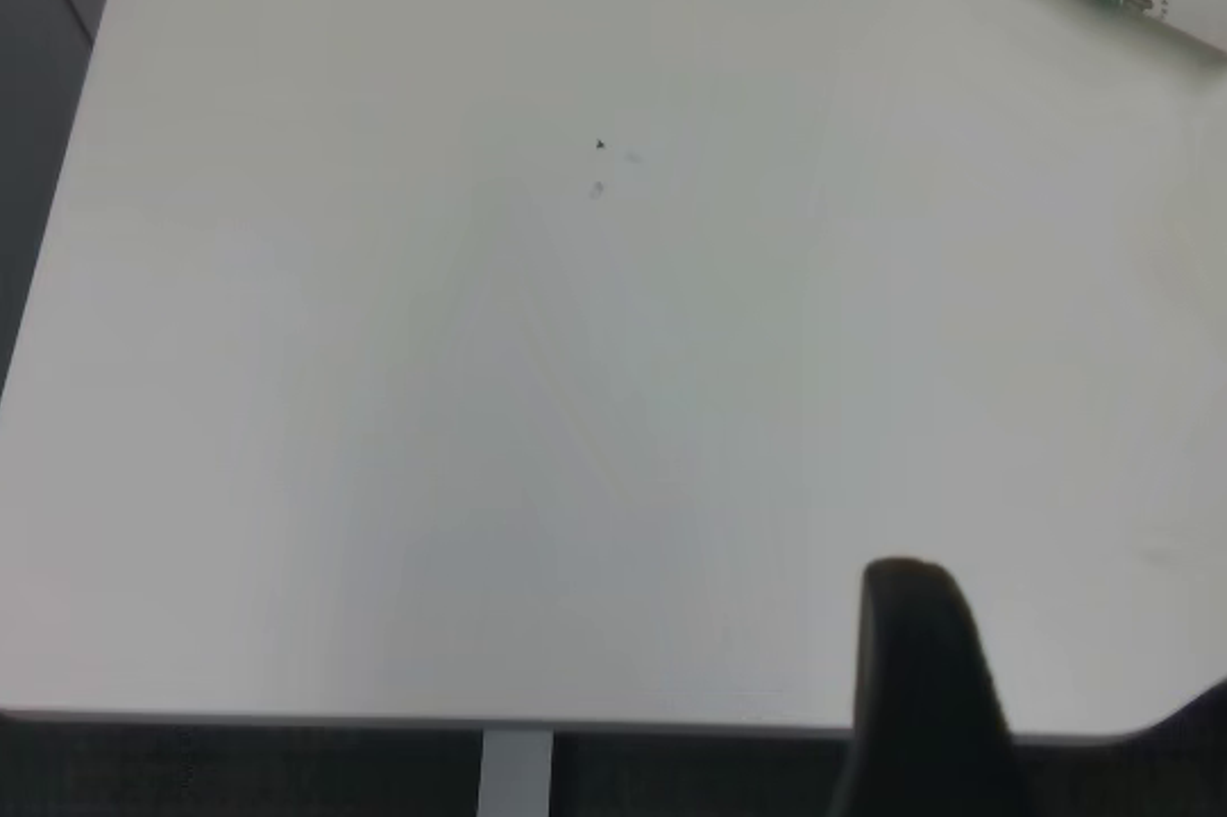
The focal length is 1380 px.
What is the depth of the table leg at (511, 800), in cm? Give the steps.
True size ≈ 6.0 cm
Endpoints: (480, 798), (550, 803)
Size in the image = sqrt((550 - 480)^2 + (803 - 798)^2) = 70 px
Distance = focal length * true size / size in the image = 1380 * 6.0 / 70 = 118.3 cm
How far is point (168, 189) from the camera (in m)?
0.561
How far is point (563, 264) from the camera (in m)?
0.546
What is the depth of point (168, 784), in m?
1.222
